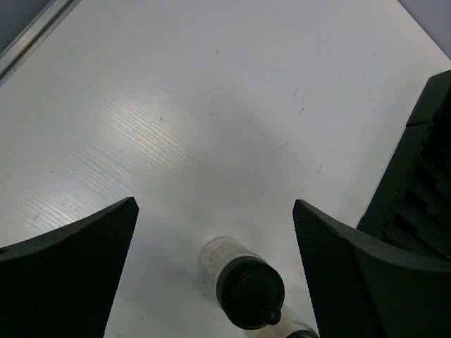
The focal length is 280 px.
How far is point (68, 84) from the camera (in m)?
0.308
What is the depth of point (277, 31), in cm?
37.9
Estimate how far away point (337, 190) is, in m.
0.403
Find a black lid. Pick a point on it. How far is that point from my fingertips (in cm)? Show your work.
Where the fingertips would meet: pixel (213, 203), depth ≈ 14.9 cm
Black lid: pixel (249, 286), depth ≈ 24.6 cm
Ahead = object depth - fingertip depth = 24.6 - 14.9 = 9.7 cm
Right of the fingertips ≈ 2.9 cm
Down from the fingertips ≈ 8.6 cm
Distance = √(ahead² + right² + down²) = √(9.7² + 2.9² + 8.6²) = 13.3 cm
